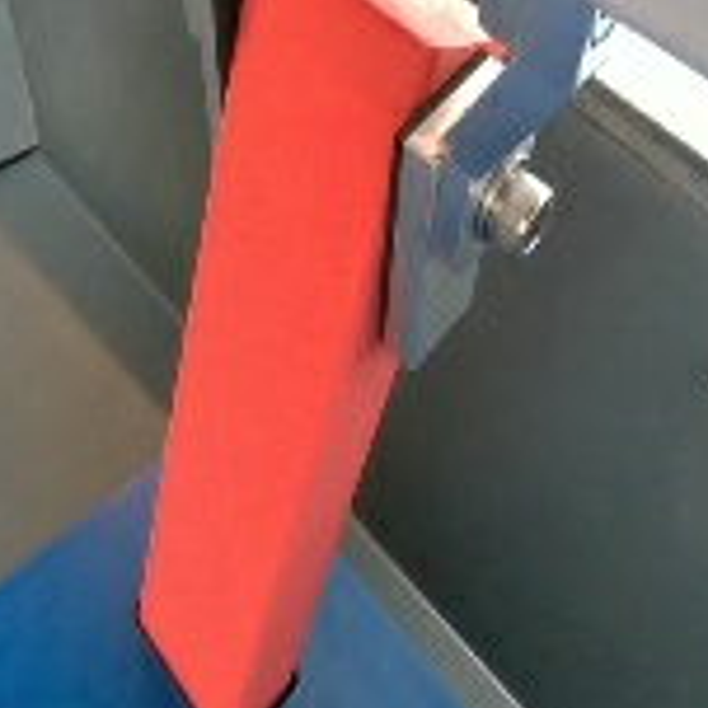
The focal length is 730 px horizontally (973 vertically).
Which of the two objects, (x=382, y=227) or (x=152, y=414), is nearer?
(x=382, y=227)

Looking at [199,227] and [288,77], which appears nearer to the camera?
[288,77]

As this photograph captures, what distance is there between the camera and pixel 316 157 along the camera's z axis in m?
0.126

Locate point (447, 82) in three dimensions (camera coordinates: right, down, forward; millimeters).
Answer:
(14, -32, 115)

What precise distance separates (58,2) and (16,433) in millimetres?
162

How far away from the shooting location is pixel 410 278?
0.128m

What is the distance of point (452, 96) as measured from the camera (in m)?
0.115

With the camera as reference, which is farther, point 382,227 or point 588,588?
point 588,588

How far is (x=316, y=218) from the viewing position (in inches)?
5.10

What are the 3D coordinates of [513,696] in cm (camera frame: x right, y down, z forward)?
(5.9, 9.5, 27.4)

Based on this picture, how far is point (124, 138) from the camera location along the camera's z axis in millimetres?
334

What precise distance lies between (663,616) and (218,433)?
162 mm

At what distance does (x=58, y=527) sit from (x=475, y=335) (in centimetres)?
16.1

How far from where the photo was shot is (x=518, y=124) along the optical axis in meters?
0.108

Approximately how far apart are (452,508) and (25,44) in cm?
27.1

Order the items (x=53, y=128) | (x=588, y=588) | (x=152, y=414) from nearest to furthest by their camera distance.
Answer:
(x=588, y=588) < (x=152, y=414) < (x=53, y=128)

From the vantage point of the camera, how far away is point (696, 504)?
0.764 ft

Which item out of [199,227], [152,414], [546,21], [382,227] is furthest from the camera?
[199,227]

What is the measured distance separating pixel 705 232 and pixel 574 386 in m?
0.053

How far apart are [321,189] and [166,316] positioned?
22.0cm

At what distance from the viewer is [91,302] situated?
325 mm

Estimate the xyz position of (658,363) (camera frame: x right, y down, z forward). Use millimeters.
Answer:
(93, 2, 232)

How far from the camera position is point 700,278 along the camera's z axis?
0.222 meters
